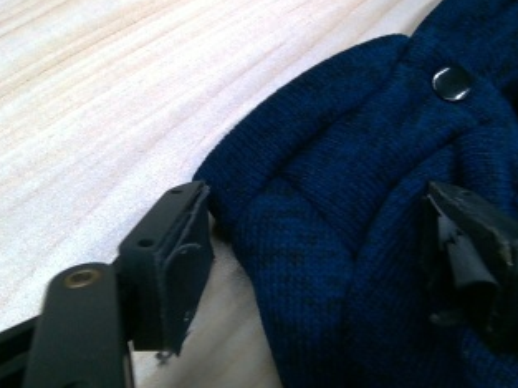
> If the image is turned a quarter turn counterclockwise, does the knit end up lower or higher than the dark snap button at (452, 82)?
lower
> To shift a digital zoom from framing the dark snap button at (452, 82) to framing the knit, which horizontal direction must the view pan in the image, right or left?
left
